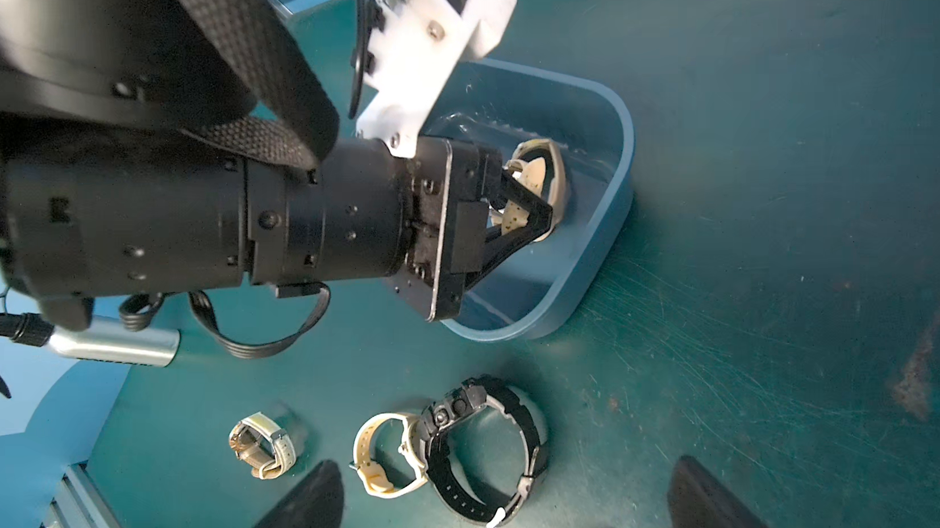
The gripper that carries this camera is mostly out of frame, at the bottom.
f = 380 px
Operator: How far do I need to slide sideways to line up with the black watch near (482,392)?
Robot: left: 13 millimeters
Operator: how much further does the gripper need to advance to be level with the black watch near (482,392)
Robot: 117 millimeters
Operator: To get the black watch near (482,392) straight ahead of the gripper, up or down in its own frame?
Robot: down
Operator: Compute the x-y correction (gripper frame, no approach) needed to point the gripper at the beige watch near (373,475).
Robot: left: 98 millimeters / down: 170 millimeters
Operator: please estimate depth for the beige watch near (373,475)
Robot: 292 millimeters
